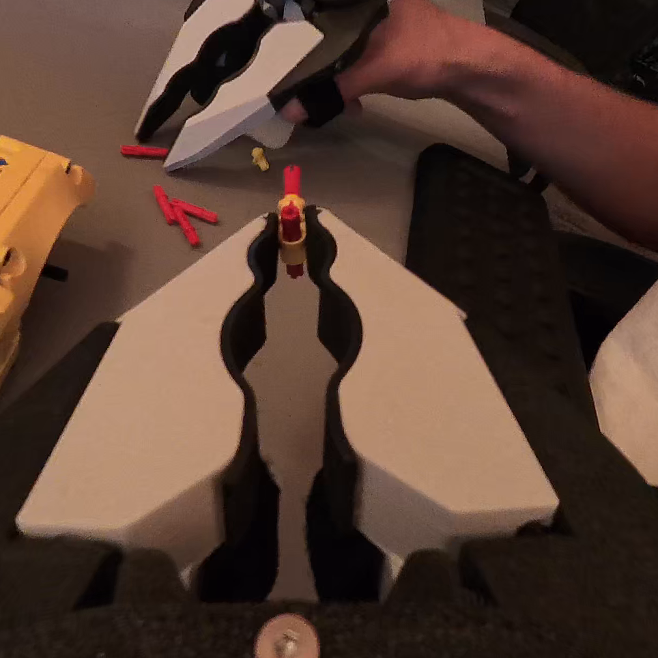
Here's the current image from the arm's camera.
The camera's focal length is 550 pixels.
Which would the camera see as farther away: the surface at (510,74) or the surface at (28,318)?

The surface at (510,74) sits farther back.

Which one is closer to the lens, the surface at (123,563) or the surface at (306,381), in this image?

The surface at (123,563) sits closer.

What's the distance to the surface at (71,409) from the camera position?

0.08 m.

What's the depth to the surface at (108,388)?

Close to 0.08 m.

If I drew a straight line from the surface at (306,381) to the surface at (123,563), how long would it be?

approx 0.17 m

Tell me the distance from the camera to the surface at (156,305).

That's 0.10 m.

